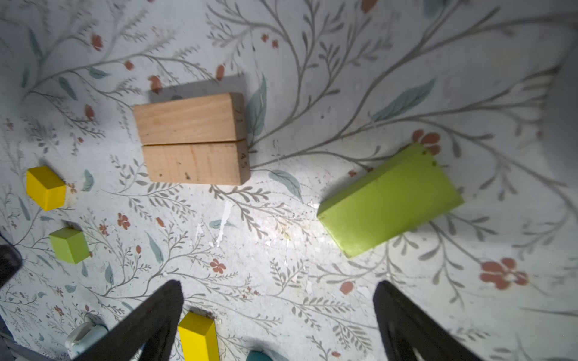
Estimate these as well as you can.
Report the depth value at the surface at column 241, row 241. Tell me briefly.
Answer:
Close to 154 millimetres.
Of the two, the surface at column 503, row 291 and the surface at column 265, row 288, which is closest to the camera? Tell me briefly.
Answer:
The closer one is the surface at column 503, row 291.
camera to the surface at column 368, row 44 distance pls
Tell me briefly.
Answer:
96 millimetres or so.
Estimate the true distance between the surface at column 296, row 106 and the surface at column 265, row 288. Tell me briefly.
Answer:
Close to 130 millimetres.
How far does the camera sit from the surface at column 235, row 165? Tell me briefly.
Answer:
I'd estimate 121 millimetres.
how far the surface at column 235, row 165 from the surface at column 163, row 35
Tell me briefly.
Answer:
91 millimetres
Quick one: depth of the surface at column 296, row 106? Tell me briefly.
Answer:
Approximately 115 millimetres.
